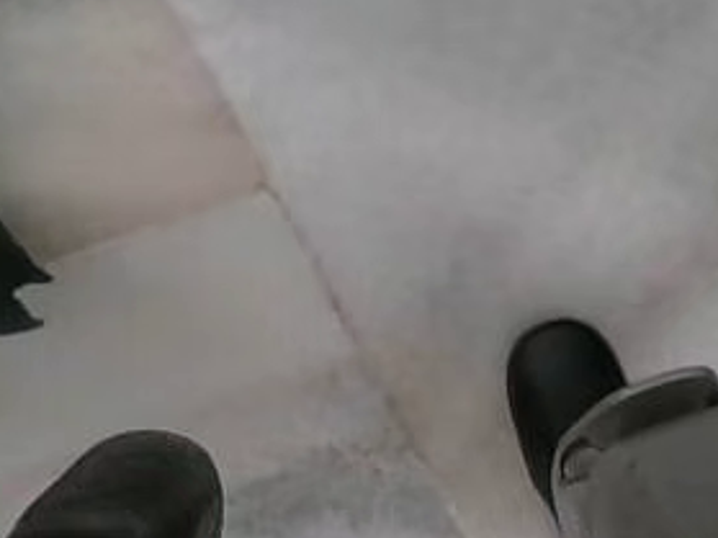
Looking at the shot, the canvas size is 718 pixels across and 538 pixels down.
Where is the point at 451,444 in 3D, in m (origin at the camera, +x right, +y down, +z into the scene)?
(0.057, 0.106, 0.626)

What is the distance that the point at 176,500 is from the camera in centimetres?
8.6

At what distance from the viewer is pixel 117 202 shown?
646 millimetres

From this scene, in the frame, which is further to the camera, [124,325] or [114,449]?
[124,325]

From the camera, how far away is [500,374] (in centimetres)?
62.1

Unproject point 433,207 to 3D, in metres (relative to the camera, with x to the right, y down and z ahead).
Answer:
(0.045, -0.035, 0.622)

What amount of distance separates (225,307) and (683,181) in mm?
279

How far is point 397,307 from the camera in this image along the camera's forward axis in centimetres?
62.6

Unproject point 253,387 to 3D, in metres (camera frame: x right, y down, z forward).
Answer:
(-0.062, 0.073, 0.638)

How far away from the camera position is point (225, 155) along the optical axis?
2.088 ft

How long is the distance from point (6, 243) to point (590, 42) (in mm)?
339

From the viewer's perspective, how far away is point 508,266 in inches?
24.35

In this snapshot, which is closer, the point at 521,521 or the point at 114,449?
the point at 114,449

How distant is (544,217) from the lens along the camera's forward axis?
61.5 cm

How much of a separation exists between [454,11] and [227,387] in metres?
0.257

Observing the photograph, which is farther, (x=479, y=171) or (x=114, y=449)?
(x=479, y=171)

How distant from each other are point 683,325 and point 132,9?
372 mm

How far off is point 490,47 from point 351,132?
93 millimetres

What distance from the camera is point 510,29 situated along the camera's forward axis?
0.615 meters

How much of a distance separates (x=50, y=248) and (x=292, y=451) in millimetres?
191

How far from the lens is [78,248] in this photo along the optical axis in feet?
2.132
